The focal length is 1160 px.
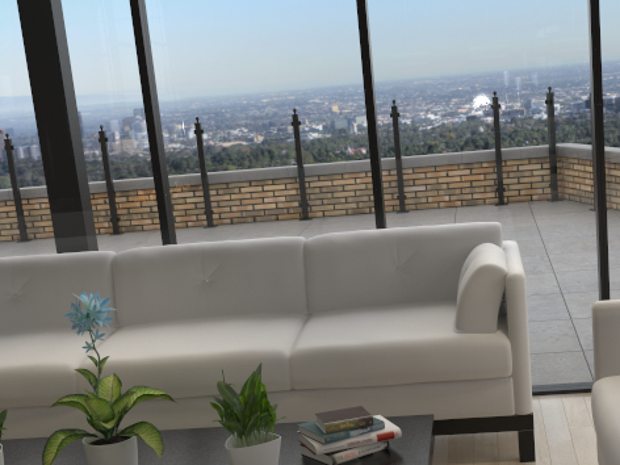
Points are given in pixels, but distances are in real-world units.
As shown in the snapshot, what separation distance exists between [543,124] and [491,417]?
4.70 feet

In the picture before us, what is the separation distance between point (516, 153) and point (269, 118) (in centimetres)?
111

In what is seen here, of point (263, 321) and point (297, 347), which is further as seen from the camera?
point (263, 321)

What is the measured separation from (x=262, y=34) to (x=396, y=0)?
60 cm

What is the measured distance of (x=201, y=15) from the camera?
17.3 ft

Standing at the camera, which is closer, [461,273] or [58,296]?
[461,273]

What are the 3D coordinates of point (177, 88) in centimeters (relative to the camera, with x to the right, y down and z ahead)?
(-58, -63, 533)

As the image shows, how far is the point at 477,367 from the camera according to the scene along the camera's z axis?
4.33 metres

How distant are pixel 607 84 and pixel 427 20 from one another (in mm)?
827

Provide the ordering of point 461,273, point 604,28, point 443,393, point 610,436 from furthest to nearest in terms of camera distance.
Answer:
point 604,28 > point 461,273 > point 443,393 > point 610,436

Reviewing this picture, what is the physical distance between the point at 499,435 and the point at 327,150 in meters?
1.50

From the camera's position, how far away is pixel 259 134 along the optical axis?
531 cm

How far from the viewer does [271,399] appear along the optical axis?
4485 mm

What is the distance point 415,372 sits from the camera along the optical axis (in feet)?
14.3

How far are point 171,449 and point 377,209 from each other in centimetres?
176

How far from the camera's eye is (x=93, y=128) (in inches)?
213

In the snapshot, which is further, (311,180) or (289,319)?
(311,180)

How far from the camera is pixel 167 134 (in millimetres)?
5367

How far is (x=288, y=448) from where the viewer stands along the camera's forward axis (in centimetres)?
377

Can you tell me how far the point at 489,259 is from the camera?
441 cm

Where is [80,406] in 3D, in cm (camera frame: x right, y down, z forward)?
(-68, 52, 344)

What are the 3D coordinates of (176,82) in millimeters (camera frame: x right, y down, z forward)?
(-589, -660, 5325)

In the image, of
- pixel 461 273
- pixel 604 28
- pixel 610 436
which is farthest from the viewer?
pixel 604 28
